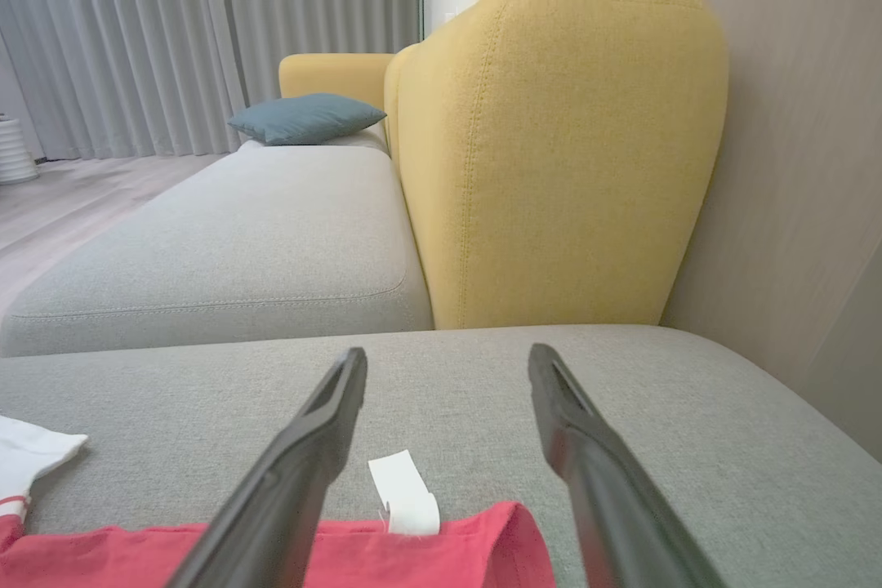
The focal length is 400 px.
Q: Is the white tag located at (x=404, y=491) skinnier than 50 mm? (yes/no)
A: yes
Q: Which direction, right or left, would a robot push the white tag located at (x=404, y=491) to get it to the garment located at (x=81, y=554)?
A: left
Q: From the blue pillow located at (x=303, y=117), is the garment located at (x=81, y=554) down or up in the frame?
A: down
